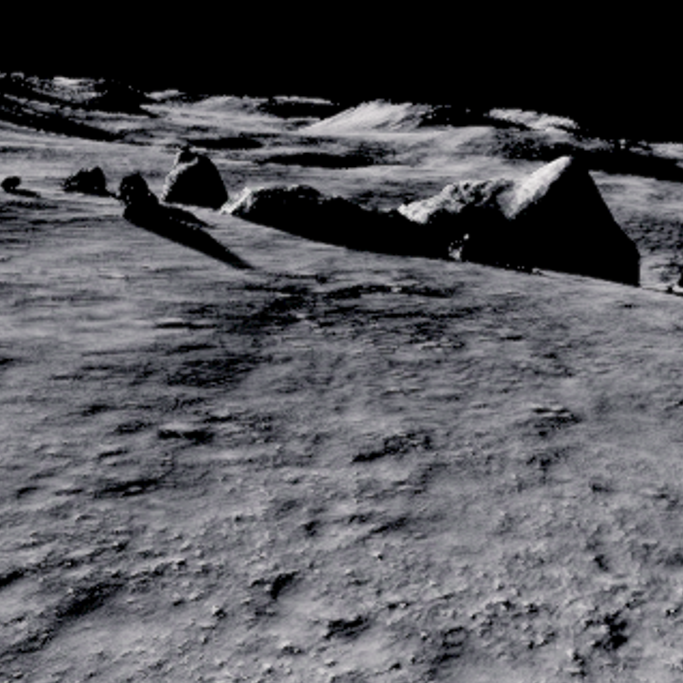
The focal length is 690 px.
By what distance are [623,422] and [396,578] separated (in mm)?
7941

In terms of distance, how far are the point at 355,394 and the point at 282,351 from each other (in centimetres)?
270

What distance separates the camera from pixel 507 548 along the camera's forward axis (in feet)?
32.7

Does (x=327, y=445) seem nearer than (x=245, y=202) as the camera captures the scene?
Yes

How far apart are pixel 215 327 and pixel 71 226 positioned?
1087cm

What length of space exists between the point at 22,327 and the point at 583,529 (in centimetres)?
1280

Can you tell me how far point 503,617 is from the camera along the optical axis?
28.2 feet

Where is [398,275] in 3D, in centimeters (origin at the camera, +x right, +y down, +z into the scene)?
(213, -247, 2498)

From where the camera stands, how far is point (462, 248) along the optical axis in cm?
3173

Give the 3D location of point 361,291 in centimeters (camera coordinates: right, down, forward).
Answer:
(71, -172, 2243)

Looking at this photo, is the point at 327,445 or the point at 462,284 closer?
the point at 327,445

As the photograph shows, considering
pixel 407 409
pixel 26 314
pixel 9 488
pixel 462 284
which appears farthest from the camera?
pixel 462 284

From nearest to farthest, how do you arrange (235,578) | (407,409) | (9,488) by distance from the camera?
(235,578) → (9,488) → (407,409)

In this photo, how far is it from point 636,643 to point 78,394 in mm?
10215

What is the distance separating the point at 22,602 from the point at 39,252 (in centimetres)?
1595

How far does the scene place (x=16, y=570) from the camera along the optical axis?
28.5 ft

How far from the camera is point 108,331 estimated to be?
16.6 meters

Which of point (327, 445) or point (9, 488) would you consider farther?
point (327, 445)

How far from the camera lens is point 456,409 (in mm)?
14552

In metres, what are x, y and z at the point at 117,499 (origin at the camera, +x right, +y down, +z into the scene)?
(-3.19, 2.22, 10.28)

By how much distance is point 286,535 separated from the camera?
9800 millimetres

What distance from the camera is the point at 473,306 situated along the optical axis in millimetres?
22280

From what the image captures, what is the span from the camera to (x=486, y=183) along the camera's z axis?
131 feet
